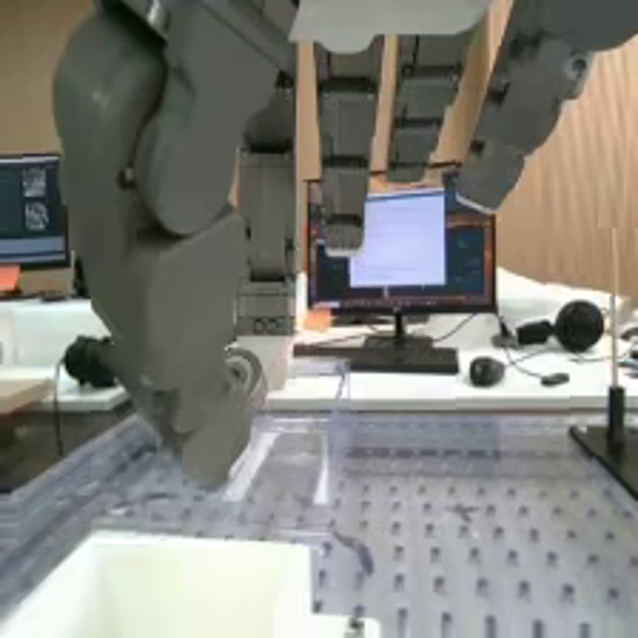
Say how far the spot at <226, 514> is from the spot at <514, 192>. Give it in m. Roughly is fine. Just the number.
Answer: 2.52
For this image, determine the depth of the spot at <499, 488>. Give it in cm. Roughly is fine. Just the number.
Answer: 33
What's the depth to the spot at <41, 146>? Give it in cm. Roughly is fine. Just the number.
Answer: 304
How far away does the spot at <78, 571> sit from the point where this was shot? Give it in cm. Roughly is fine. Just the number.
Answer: 16
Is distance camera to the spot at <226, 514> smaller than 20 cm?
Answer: no
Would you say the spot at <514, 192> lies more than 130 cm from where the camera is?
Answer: yes
